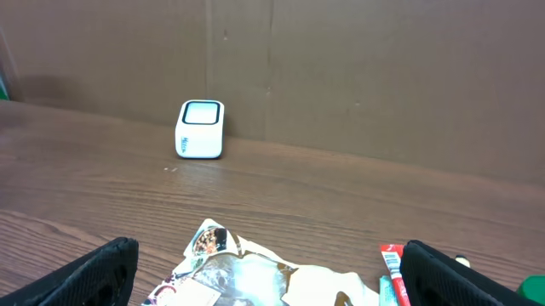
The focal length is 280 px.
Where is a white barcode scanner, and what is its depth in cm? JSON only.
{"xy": [199, 126], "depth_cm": 53.2}
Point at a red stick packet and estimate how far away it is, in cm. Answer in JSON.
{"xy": [390, 250], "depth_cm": 29.9}
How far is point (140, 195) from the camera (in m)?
0.430
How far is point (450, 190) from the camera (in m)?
0.494
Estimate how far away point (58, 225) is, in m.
0.357
